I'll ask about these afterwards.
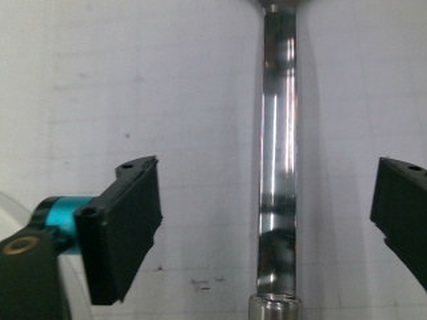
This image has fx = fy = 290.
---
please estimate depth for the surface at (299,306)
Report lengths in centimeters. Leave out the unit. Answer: 12
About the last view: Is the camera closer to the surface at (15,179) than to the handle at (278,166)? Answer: No
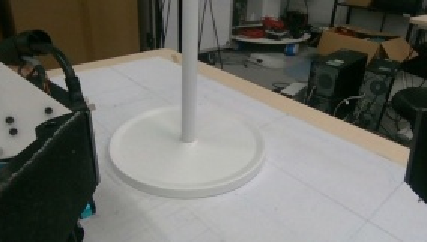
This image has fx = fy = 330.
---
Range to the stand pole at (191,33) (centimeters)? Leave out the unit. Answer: 37
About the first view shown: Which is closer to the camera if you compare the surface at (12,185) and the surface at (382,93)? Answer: surface at (382,93)
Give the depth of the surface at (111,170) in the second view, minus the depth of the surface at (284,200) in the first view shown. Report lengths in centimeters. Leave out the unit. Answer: 27
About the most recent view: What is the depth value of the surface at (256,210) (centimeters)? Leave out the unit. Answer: 35
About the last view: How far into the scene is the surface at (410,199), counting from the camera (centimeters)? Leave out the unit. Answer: 37
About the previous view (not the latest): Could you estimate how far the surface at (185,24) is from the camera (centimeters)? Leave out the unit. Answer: 16
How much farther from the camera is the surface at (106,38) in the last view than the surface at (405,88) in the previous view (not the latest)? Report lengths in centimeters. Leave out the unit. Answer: 190
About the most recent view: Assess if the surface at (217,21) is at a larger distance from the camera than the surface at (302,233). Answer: Yes
